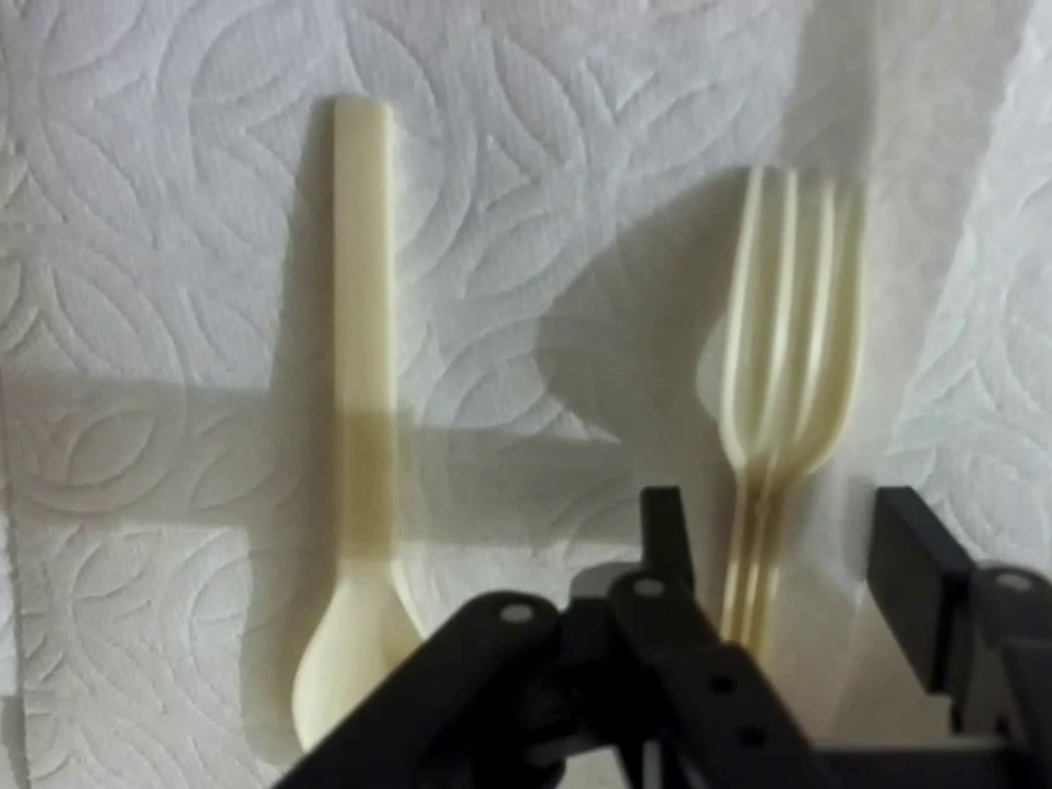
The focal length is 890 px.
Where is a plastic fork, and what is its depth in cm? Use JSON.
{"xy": [779, 429], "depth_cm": 16.5}
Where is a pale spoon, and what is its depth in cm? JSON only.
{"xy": [366, 388], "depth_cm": 17.1}
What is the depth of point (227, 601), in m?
0.194
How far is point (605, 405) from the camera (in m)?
0.174
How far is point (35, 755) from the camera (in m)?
0.213
